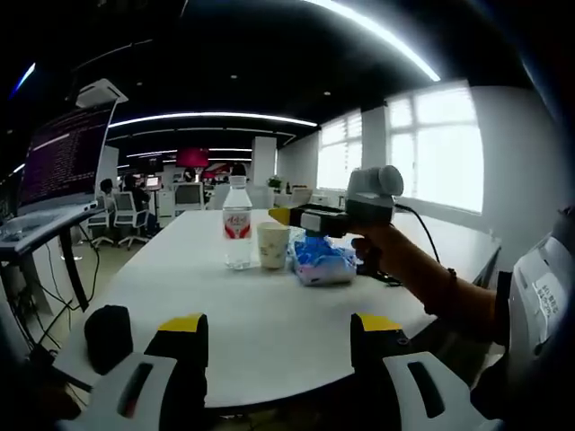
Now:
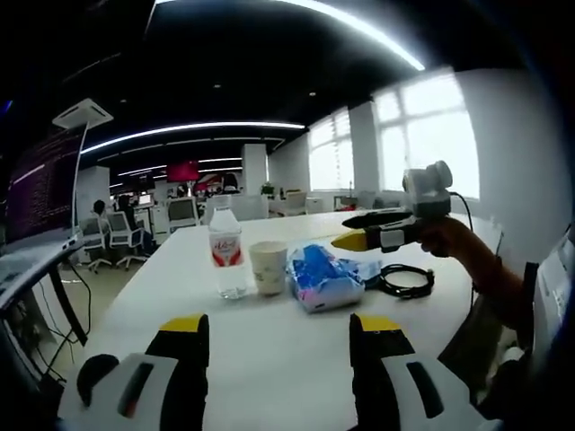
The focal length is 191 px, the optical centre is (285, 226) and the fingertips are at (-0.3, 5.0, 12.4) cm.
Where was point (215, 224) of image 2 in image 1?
[229, 201]
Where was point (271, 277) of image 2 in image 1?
[275, 252]
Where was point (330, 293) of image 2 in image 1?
[325, 268]
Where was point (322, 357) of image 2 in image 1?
[316, 327]
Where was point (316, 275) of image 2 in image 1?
[314, 253]
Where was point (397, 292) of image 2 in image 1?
[385, 278]
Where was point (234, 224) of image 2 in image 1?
[247, 202]
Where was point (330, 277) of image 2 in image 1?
[326, 255]
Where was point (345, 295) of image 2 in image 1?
[338, 273]
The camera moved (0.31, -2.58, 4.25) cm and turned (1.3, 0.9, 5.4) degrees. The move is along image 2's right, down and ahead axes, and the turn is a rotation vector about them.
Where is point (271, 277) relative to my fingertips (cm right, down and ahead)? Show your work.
Match in image 1: (275, 252)
Lens distortion: small
Without the rotation = (275, 252) rotated by (-1.3, -0.9, -5.4) degrees = (275, 257)
Parallax in y = 257 - 277 = -20 px
Pixels from centre = 257 - 226 = 31 px
Depth = (focal length · move down - pixels from centre · move ahead) / parallax = (191 · (-2.58) - 31 · 4.25) / (-20) = (-492.78 - 131.75) / (-20) = -624.53 / (-20) = 31.2 cm
Right of the camera ≈ -2.2 cm
Down from the camera ≈ 8.5 cm
From the fingertips = (right, down, depth) - fingertips = (-2.2, 8.5, 31.2) - (-0.3, 5.0, 12.4) = (-1.9, 3.5, 18.8) cm
Between the fingers? no
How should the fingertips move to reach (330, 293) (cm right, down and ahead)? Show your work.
Match in image 1: (325, 268)
Lens distortion: too large to triangulate
Depth by eye ≈ 26.3 cm
Right of the camera ≈ 6.6 cm
Down from the camera ≈ 9.9 cm
From the fingertips = (right, down, depth) - fingertips = (6.6, 9.9, 26.3) - (-0.3, 5.0, 12.4) = (6.9, 4.9, 13.9) cm
Between the fingers? no
